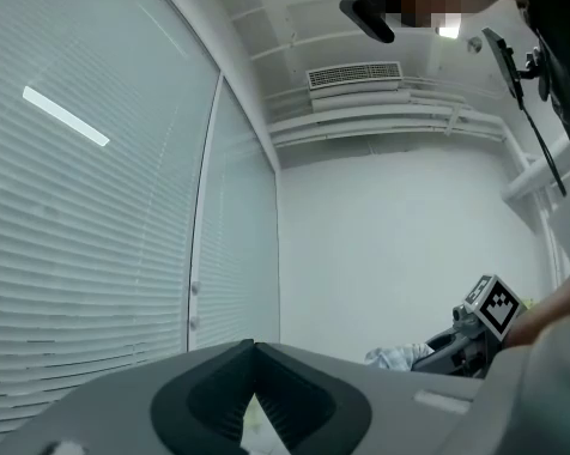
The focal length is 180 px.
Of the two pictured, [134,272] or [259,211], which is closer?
[134,272]

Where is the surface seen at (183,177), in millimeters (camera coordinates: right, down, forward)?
(-324, -173, 533)

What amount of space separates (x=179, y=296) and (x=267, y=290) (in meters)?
0.821

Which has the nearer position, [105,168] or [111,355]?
[111,355]

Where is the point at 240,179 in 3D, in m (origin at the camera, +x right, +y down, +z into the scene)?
(-0.242, -0.274, 0.979)

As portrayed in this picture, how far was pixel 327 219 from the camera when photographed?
1839mm

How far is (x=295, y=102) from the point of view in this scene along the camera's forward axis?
198.5cm

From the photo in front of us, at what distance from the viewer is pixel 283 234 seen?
1.818m

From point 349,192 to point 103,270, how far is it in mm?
2045

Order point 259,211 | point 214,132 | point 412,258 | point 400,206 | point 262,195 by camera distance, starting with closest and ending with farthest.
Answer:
point 214,132 → point 259,211 → point 262,195 → point 412,258 → point 400,206

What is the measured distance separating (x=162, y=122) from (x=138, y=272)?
17.97 inches

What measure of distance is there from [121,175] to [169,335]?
42.7 centimetres

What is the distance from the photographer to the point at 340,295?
1.521m

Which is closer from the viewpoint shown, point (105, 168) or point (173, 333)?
point (105, 168)

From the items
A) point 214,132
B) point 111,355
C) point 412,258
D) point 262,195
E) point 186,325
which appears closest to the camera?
point 111,355

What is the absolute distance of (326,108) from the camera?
173.0 centimetres

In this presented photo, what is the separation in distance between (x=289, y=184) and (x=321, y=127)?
0.718m

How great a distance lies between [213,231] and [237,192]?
1.113 ft

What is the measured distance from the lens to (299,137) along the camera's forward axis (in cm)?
193.8

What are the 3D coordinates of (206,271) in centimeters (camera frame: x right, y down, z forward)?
(-26.7, 14.7, 56.4)

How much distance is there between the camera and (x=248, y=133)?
1.245m

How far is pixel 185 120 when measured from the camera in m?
0.563

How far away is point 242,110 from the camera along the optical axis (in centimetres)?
118.9
